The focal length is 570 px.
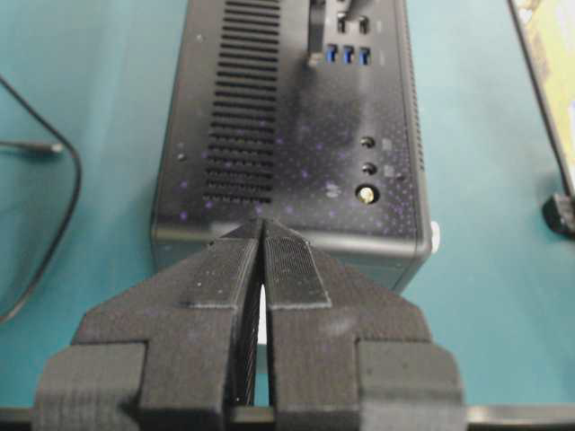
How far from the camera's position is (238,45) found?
0.281 m

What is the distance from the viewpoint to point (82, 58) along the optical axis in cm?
52.4

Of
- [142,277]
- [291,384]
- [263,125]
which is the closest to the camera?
[291,384]

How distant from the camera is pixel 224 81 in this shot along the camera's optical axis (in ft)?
0.876

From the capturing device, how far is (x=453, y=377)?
0.243 ft

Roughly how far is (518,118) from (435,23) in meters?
0.143

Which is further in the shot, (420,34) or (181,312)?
(420,34)

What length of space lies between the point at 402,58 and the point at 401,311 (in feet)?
0.748

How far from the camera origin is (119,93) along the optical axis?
1.668 ft

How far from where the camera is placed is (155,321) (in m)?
0.086

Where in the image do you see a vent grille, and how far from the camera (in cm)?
[238, 100], 26.3 cm

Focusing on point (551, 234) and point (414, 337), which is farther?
point (551, 234)

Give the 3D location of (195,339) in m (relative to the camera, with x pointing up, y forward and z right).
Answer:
(-0.018, 0.082, -0.012)

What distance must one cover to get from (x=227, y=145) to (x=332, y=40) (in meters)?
0.087

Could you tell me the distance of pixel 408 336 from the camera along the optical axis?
0.081 meters

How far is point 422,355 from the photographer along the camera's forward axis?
0.078m

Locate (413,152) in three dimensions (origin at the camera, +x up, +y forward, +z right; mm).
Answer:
(27, 259, 62)
